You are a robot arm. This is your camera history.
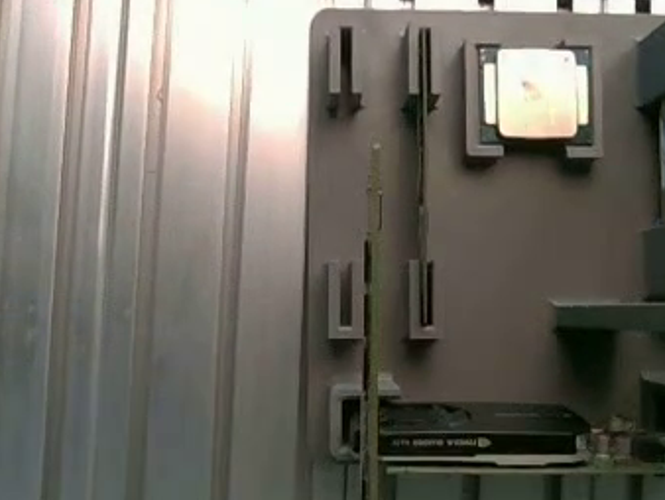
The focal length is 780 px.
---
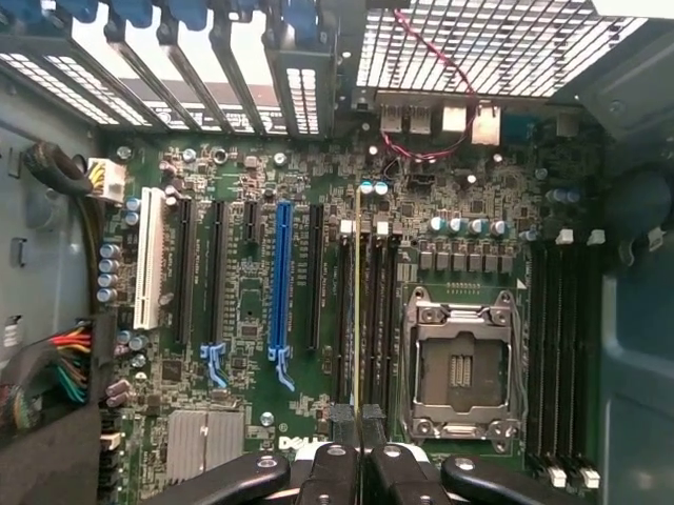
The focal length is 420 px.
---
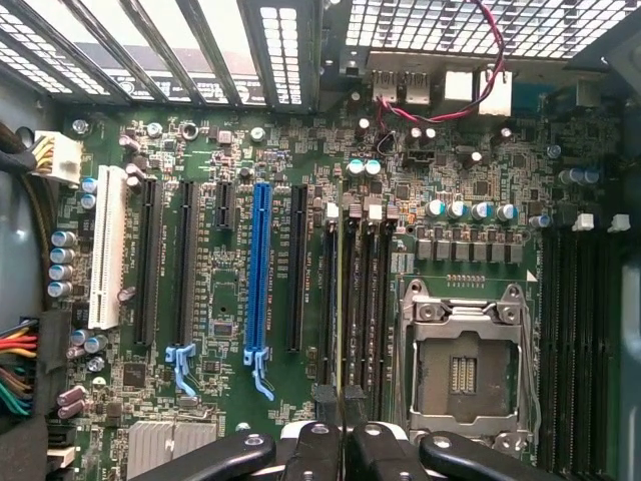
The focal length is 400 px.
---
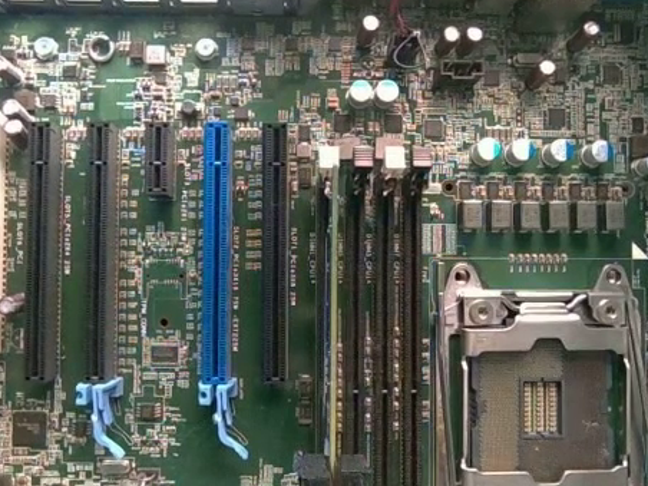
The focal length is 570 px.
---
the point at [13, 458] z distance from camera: 19.6cm
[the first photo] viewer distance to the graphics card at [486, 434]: 28.8cm
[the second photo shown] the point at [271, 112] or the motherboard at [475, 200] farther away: the motherboard at [475, 200]
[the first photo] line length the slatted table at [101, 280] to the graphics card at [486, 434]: 19.4cm
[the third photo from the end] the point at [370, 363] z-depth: 26.2cm
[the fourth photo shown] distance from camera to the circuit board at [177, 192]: 20.5cm
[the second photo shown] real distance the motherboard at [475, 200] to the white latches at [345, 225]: 8.9cm
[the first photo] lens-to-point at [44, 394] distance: 36.3cm
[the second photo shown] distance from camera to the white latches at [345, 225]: 24.9cm
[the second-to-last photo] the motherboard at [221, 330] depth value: 21.9cm
